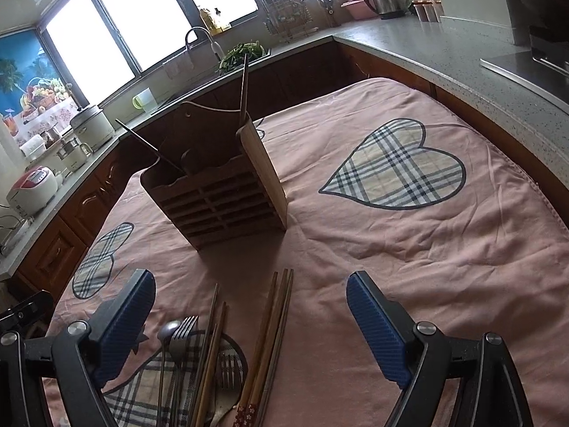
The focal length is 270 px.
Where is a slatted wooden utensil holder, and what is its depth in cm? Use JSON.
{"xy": [227, 191], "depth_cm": 31.6}
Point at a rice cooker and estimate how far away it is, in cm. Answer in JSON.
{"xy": [90, 123], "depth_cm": 159.7}
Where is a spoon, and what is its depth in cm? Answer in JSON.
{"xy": [166, 332], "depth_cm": 28.2}
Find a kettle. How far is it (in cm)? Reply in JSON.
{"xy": [386, 2], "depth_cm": 99.1}
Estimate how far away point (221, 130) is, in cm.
33.2
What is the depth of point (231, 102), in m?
1.424
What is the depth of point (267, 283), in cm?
28.4
